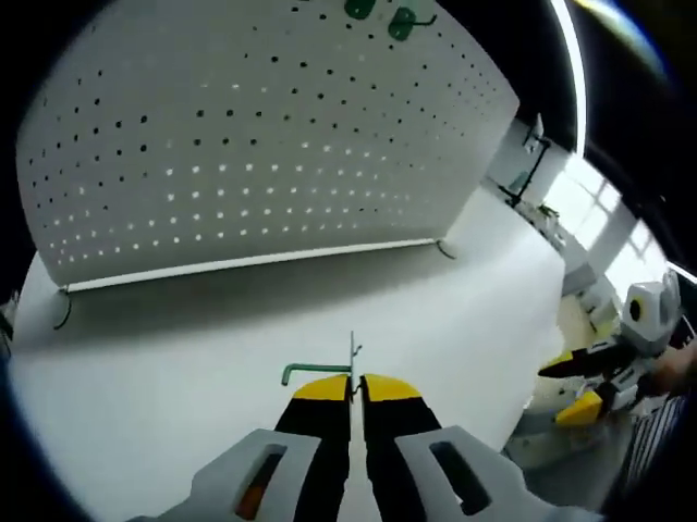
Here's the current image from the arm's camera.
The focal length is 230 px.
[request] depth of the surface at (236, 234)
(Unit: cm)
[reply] Its depth is about 23 centimeters.
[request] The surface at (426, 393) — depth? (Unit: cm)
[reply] Somewhere near 22 centimeters.
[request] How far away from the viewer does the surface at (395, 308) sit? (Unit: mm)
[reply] Close to 303 millimeters.
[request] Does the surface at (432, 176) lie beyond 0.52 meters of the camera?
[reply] No.
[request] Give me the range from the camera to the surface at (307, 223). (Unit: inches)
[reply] 11 inches from the camera.
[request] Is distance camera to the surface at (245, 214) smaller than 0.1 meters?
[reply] No.
